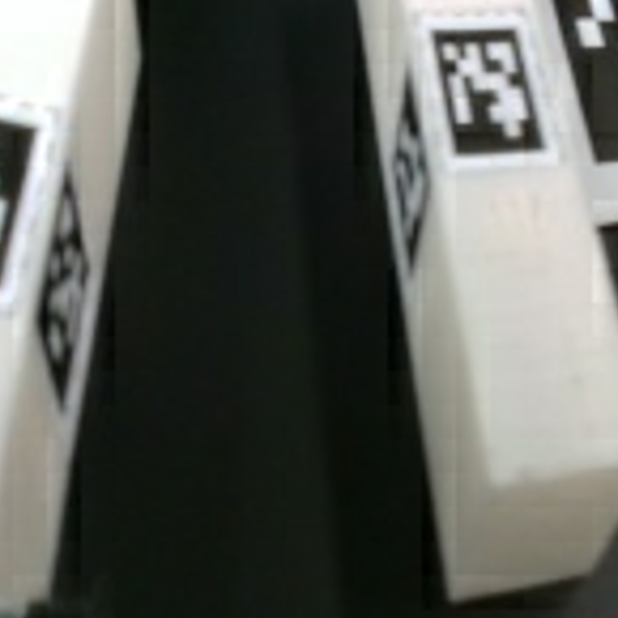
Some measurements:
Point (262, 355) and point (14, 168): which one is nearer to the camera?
point (14, 168)

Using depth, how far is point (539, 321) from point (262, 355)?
5.9 centimeters

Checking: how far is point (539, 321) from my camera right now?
11.9 centimeters

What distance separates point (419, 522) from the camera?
13.7 centimeters

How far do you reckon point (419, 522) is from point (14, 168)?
8.4 centimeters

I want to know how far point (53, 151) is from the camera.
12.0 centimeters

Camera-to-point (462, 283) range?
12.1 centimeters

